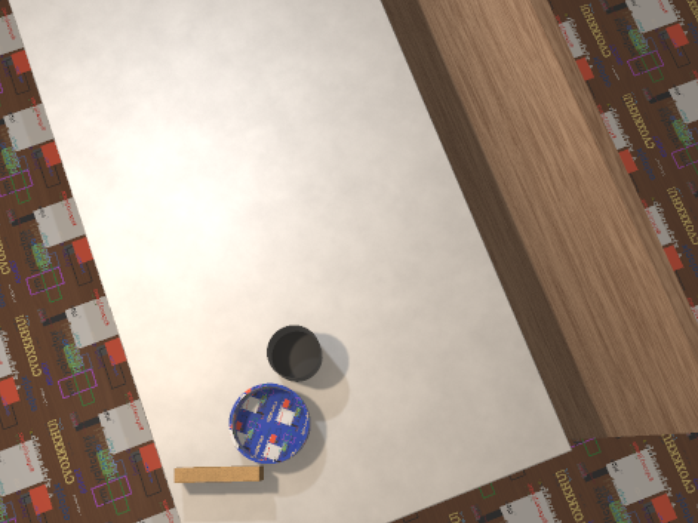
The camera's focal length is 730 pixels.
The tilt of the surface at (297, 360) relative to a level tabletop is 0°.
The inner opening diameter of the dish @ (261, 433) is 112 millimetres.
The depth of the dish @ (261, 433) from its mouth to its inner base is 37 millimetres.
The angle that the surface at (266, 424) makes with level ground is 0°.
